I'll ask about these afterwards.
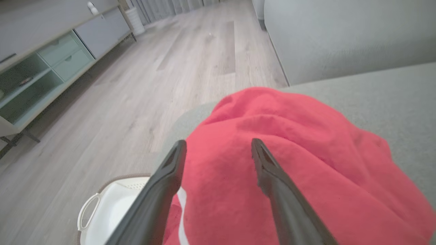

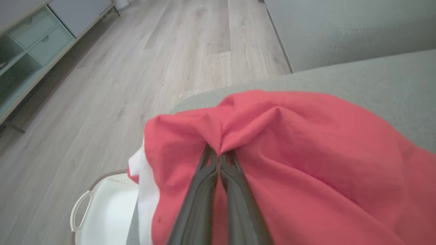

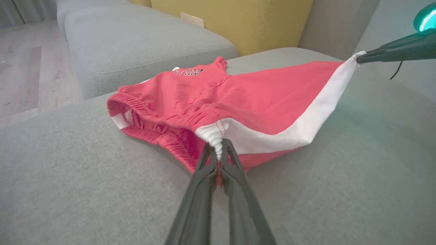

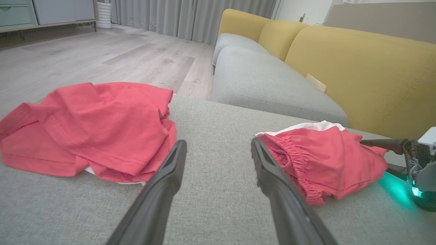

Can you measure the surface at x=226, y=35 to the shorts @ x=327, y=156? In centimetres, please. 241.7 centimetres
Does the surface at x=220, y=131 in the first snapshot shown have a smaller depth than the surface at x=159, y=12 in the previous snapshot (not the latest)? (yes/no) Yes
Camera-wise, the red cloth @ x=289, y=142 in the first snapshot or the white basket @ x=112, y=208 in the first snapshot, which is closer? The red cloth
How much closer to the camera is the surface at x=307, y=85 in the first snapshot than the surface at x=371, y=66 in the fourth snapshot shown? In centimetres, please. 35.4 centimetres
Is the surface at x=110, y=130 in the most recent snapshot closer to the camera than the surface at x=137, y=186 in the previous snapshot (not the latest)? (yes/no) No
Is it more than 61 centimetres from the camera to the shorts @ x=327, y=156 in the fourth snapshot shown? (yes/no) No
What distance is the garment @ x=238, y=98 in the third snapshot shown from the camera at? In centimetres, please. 24.3 centimetres
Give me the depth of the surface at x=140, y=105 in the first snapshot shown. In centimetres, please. 116.2 centimetres
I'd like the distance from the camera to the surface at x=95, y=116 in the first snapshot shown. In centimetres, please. 122.6 centimetres
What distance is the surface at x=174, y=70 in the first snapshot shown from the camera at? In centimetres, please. 141.2 centimetres
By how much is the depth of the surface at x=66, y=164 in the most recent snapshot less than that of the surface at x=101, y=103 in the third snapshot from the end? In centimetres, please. 88.4 centimetres
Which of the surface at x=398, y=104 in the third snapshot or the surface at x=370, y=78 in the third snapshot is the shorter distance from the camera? The surface at x=398, y=104 in the third snapshot
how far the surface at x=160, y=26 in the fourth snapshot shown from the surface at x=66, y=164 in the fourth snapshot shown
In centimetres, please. 384.0 centimetres
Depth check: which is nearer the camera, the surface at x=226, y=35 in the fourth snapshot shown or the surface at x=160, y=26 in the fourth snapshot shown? The surface at x=226, y=35 in the fourth snapshot shown
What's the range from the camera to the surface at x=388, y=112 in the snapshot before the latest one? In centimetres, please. 30.2 centimetres
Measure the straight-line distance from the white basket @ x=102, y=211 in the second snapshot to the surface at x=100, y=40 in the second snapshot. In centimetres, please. 203.7 centimetres
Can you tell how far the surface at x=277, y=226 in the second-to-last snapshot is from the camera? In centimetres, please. 14.6 centimetres
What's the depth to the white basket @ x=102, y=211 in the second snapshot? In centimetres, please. 52.5 centimetres
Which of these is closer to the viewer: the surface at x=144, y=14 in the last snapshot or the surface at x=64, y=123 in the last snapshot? The surface at x=64, y=123 in the last snapshot
